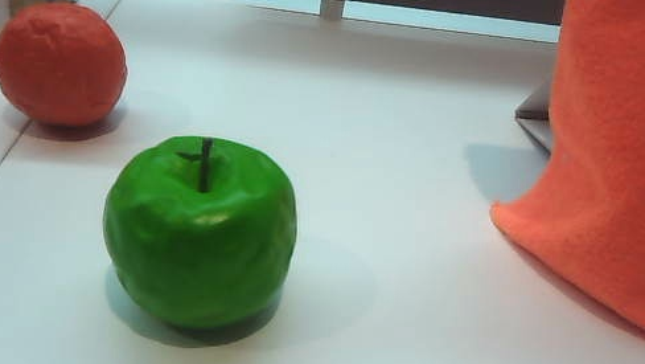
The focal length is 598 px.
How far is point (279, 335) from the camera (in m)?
0.271
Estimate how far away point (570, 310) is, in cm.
30.8
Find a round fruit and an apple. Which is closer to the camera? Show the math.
Round fruit: pixel (59, 63), depth ≈ 34.1 cm
Apple: pixel (200, 236), depth ≈ 22.3 cm
Depths: 22.3 < 34.1
Closer: apple
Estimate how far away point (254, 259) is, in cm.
23.6
